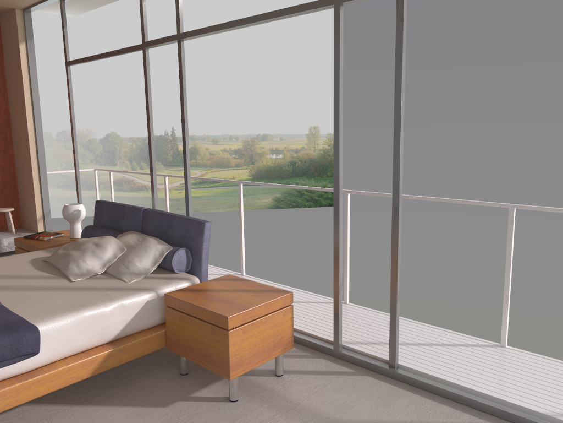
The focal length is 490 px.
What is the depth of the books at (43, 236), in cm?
496.0
